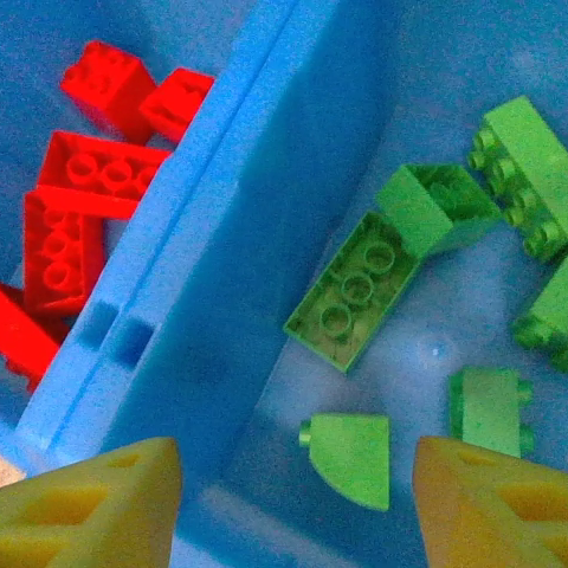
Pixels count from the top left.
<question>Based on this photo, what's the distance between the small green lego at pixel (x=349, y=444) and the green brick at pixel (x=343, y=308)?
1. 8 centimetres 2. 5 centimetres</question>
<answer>2</answer>
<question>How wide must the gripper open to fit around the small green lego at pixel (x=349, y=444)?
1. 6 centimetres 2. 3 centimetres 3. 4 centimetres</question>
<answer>2</answer>
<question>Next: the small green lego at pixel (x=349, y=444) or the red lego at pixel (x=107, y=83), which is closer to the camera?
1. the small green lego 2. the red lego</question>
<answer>1</answer>
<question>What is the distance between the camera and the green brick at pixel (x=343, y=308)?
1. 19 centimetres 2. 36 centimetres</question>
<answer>1</answer>
